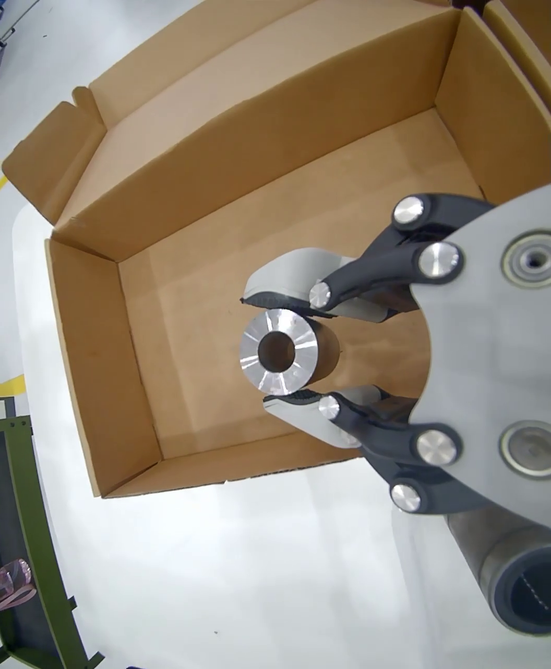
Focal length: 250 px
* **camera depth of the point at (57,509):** 11.0 in
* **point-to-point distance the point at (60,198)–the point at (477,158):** 12.6 in
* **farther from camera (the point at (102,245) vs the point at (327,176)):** The point at (102,245)
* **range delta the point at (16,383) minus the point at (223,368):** 40.1 in
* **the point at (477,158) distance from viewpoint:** 5.7 in
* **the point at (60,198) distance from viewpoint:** 8.0 in
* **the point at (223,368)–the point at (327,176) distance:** 6.9 in
